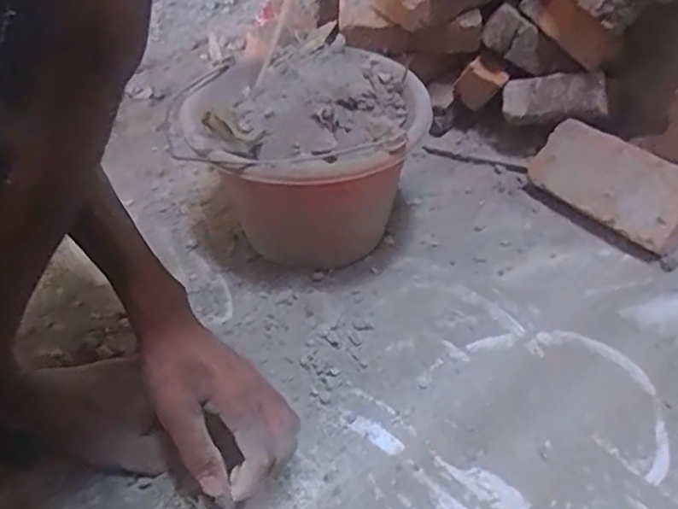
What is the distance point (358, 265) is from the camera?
681 millimetres

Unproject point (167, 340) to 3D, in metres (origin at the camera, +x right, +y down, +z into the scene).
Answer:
(-0.117, 0.059, 0.440)

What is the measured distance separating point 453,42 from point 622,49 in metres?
0.19

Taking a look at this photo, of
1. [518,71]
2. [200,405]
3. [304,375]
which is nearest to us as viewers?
[200,405]

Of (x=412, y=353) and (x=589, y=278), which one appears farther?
(x=589, y=278)

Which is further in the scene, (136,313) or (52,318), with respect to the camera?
(52,318)

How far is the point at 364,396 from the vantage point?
22.50 inches

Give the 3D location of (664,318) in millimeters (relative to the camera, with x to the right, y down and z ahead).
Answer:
(315, 62, 620)

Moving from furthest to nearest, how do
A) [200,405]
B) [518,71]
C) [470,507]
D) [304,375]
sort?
1. [518,71]
2. [304,375]
3. [470,507]
4. [200,405]

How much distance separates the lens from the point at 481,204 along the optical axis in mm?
755

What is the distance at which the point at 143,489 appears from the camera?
1.683 ft

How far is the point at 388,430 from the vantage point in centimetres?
54.8

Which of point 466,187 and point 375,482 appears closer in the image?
point 375,482

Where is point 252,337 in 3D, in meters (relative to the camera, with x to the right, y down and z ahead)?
(-0.083, 0.080, 0.615)

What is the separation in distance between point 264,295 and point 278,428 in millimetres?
227

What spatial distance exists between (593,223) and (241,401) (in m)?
0.46

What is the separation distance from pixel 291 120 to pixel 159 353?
10.78 inches

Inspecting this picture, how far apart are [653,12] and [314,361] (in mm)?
508

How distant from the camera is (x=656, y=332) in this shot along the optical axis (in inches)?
23.94

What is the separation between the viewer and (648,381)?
0.57 meters

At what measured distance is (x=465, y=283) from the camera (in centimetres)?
66.5

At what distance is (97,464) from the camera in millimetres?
522

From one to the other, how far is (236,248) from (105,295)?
146mm
